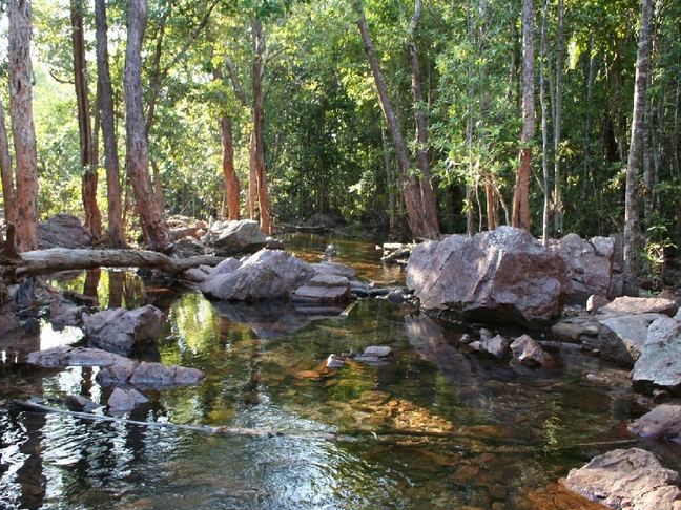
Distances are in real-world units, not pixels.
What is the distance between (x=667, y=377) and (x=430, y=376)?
2.45m

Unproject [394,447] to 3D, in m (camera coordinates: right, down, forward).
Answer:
(0.45, 1.61, 5.23)

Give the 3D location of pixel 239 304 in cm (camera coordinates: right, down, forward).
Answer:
(-201, 99, 1223)

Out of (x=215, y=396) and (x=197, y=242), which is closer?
(x=215, y=396)

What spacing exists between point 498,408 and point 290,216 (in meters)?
34.9

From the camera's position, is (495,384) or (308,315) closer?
(495,384)

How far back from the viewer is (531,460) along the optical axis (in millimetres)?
5025

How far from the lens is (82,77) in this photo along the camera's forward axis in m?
17.8

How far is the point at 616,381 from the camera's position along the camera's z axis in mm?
7200

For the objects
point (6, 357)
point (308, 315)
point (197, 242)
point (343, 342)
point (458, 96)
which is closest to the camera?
point (6, 357)

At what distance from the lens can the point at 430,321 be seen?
10.7 metres

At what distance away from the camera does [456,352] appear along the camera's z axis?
8.58m

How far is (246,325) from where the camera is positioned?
33.5 feet

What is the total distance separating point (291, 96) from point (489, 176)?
63.1ft

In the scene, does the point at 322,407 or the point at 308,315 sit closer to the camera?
the point at 322,407

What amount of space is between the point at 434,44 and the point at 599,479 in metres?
17.2

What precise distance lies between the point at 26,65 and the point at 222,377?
7386 millimetres

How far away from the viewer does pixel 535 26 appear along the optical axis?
51.4 feet

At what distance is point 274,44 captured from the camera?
22.1 meters

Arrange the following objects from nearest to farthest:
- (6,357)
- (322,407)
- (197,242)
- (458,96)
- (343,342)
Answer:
(322,407), (6,357), (343,342), (458,96), (197,242)

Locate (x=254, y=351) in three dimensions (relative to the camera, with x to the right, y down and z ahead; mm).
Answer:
(-1170, 1313, 8453)

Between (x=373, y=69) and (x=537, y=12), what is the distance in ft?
16.1

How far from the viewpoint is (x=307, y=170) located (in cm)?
3577
